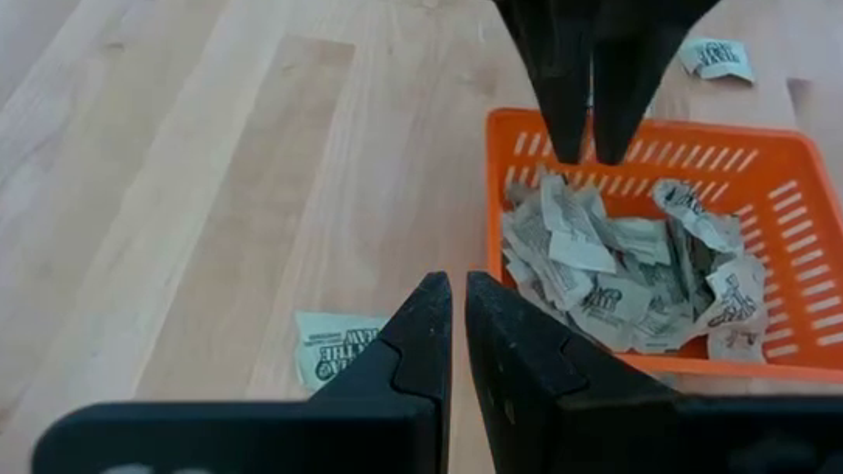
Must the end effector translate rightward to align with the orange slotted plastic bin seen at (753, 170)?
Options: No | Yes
Yes
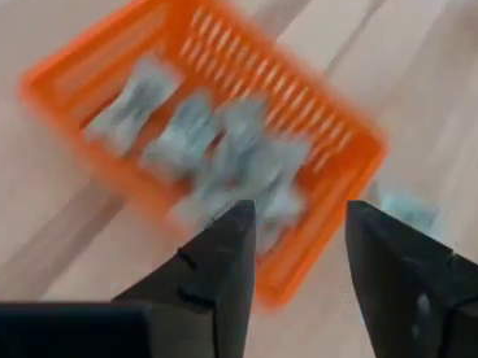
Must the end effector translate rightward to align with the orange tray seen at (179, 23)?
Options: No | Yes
No
